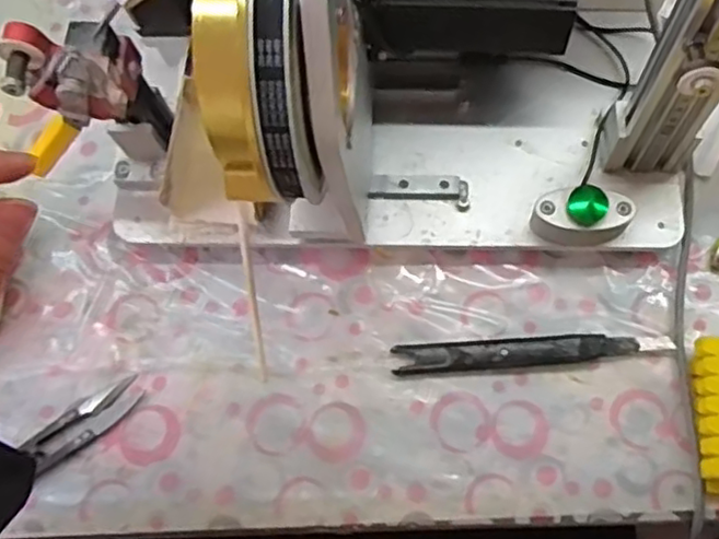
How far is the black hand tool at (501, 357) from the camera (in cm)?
42.1
